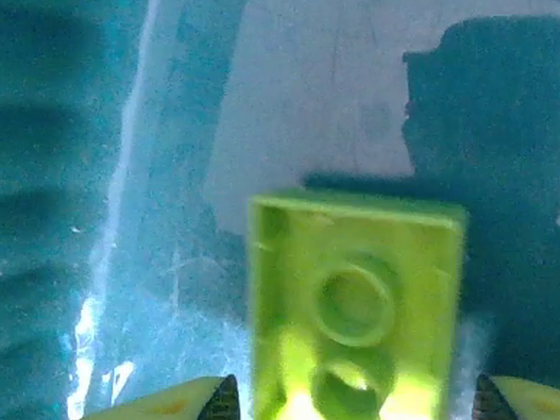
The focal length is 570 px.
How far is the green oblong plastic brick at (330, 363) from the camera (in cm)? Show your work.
True size ~ 3.2 cm
Edges: (253, 363), (449, 363)
Apparent size = 449 - 253 = 196 px
Depth = focal length * true size / apparent size = 570 * 3.2 / 196 = 9.3 cm
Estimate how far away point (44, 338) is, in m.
0.111
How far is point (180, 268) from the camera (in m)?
0.109
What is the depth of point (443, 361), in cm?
8.7
